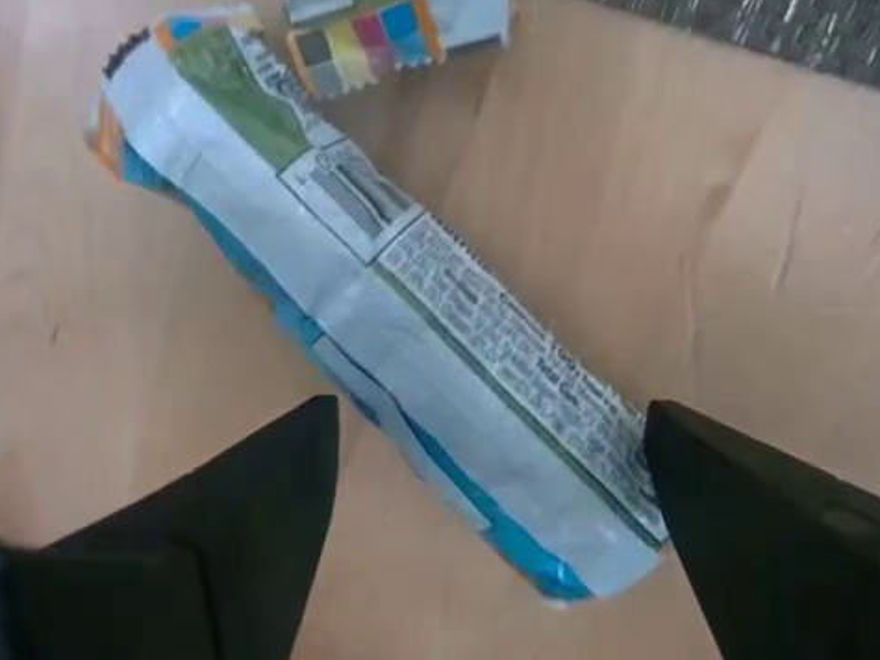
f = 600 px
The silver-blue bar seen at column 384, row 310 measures 3 centimetres across.
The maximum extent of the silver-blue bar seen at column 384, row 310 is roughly 12 centimetres.
